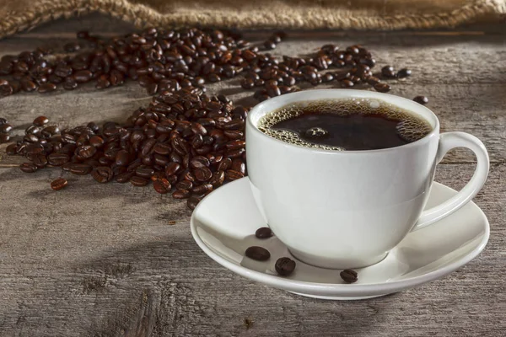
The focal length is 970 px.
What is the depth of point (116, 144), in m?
0.651
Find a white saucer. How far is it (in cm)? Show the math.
Pixel: (381, 278)
Opposite edges: (194, 238), (475, 255)
Size in pixels = √((475 - 194)² + (255 - 238)²) = 282 px
Actual size ≈ 13.4 cm
Depth = focal length · actual size / size in pixels = 970 · 13.4 / 282 = 46.1 cm
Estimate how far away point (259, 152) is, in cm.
45.1
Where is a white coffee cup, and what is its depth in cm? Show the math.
Pixel: (351, 187)
Opposite edges: (253, 190), (486, 179)
Size in pixels = √((486 - 253)² + (190 - 179)²) = 233 px
Actual size ≈ 10.7 cm
Depth = focal length · actual size / size in pixels = 970 · 10.7 / 233 = 44.5 cm
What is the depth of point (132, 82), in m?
0.826
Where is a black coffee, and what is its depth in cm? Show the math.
Pixel: (345, 124)
Opposite edges: (259, 124), (431, 127)
Size in pixels = √((431 - 259)² + (127 - 124)²) = 172 px
Actual size ≈ 8.3 cm
Depth = focal length · actual size / size in pixels = 970 · 8.3 / 172 = 46.8 cm
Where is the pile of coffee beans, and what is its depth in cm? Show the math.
Pixel: (150, 146)
Opposite edges: (7, 151), (244, 142)
Size in pixels = √((244 - 7)² + (151 - 142)²) = 237 px
Actual size ≈ 15.7 cm
Depth = focal length · actual size / size in pixels = 970 · 15.7 / 237 = 64.3 cm
